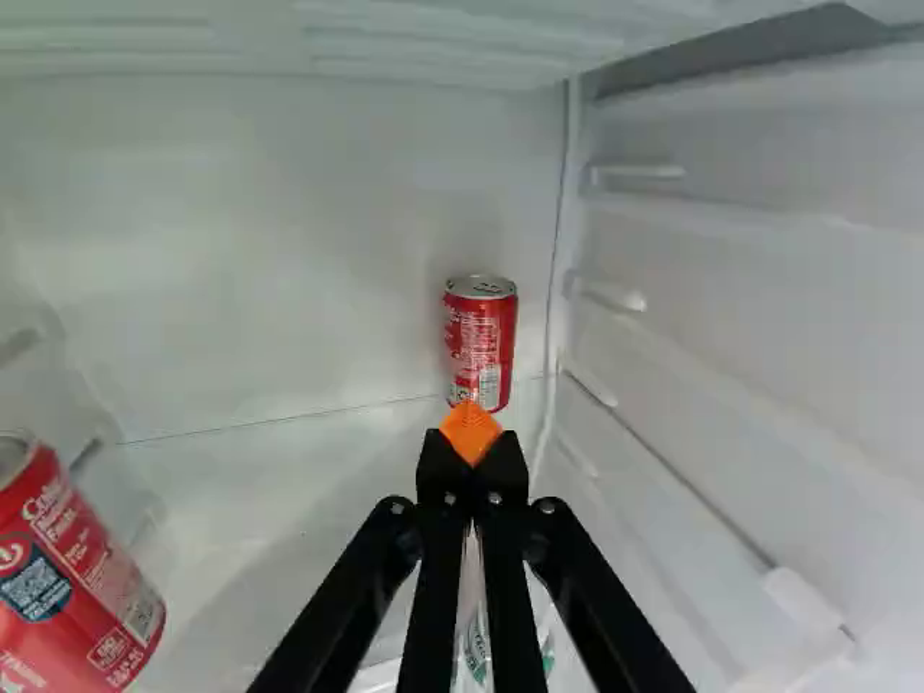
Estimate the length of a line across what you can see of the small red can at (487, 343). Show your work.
True size ≈ 5.2 cm
Edge pixels: (445, 343), (514, 343)
Size in pixels = 514 − 445 = 69 px
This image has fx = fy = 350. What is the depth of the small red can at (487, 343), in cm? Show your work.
Depth = focal length × true size / size in pixels = 350 × 5.2 / 69 = 26.4 cm
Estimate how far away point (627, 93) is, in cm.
22.7
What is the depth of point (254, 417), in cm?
28.6
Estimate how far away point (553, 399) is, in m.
0.37
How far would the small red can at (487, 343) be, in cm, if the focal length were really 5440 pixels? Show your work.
Depth = focal length × true size / size in pixels = 5440 × 5.2 / 69 = 410.0 cm
